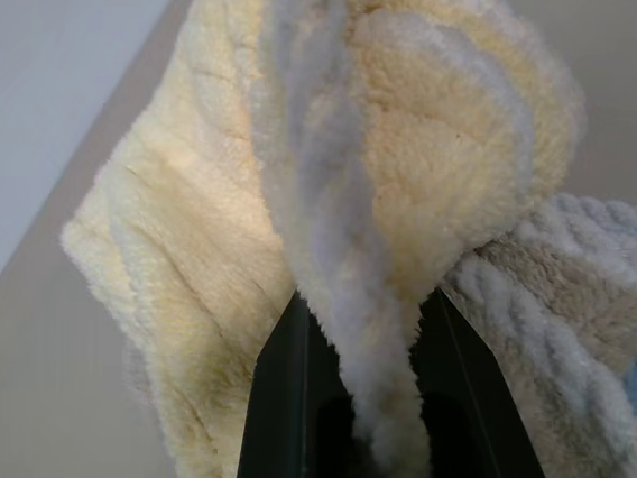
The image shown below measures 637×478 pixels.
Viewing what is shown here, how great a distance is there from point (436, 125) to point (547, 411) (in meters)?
0.05

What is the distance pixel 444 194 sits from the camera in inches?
2.78

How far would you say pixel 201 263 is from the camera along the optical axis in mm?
96

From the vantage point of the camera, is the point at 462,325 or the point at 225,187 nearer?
the point at 462,325

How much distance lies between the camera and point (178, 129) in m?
0.11

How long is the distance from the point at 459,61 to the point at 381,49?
0.49 inches

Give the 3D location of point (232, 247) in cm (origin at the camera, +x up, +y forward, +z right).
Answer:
(-0.2, 9.6, -1.8)

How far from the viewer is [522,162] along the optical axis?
0.07 metres

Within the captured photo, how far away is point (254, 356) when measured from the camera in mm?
88

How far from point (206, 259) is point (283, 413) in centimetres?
4.6

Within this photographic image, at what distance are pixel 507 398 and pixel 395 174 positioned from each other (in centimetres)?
3.7

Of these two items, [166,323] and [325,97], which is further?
[166,323]

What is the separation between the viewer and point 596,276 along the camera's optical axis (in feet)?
0.28

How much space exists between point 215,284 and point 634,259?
0.275 feet

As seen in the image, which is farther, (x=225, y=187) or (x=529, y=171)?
(x=225, y=187)

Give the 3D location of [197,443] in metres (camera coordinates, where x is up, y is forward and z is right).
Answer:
(-0.039, 0.086, -0.023)

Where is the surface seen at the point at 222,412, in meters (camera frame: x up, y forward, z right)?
(-0.033, 0.085, -0.018)

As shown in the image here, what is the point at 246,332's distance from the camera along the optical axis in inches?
3.52

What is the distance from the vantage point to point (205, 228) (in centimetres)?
9.9

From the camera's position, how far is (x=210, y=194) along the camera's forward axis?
100 mm
